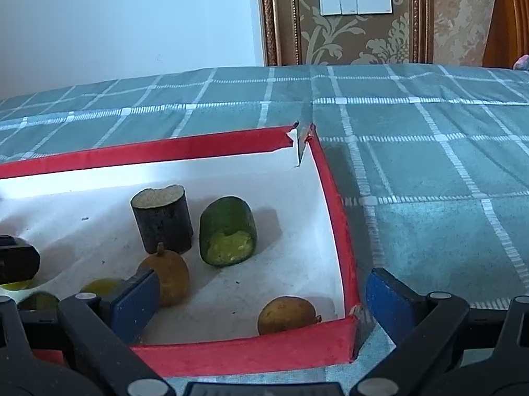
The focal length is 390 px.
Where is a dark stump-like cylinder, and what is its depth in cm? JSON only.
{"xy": [161, 218], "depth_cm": 22.6}
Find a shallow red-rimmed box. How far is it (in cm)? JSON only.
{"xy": [336, 209], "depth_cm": 21.6}
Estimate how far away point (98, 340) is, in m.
0.07
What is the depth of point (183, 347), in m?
0.14
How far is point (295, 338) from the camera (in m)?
0.14
